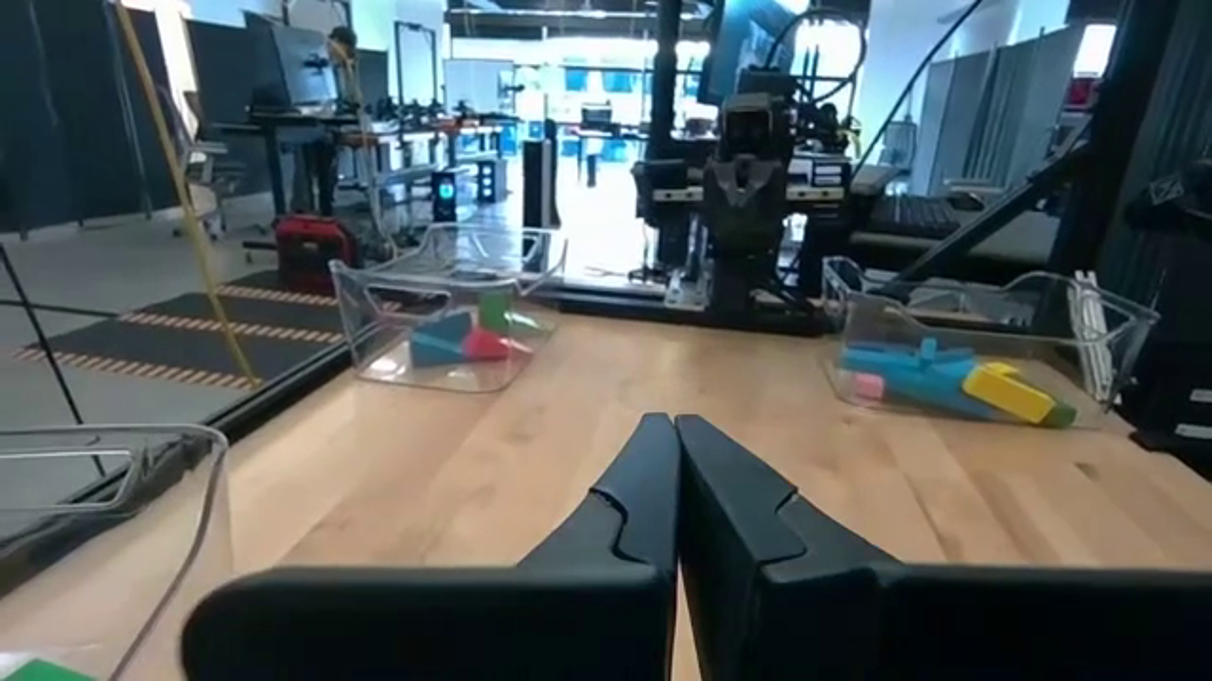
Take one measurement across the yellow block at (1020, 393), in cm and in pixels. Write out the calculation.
Real size ≈ 7.6 cm
Edge pixels: (973, 372), (1052, 408)
Size in pixels = √((1052 − 973)² + (408 − 372)²) = 87 px
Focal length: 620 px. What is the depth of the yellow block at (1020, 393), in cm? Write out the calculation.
Depth = focal length × real size / size in pixels = 620 × 7.6 / 87 = 54.2 cm
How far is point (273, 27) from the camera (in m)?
3.700
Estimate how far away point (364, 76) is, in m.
4.375
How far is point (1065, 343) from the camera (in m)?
0.641
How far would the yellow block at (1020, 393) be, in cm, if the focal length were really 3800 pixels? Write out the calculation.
Depth = focal length × real size / size in pixels = 3800 × 7.6 / 87 = 332.0 cm
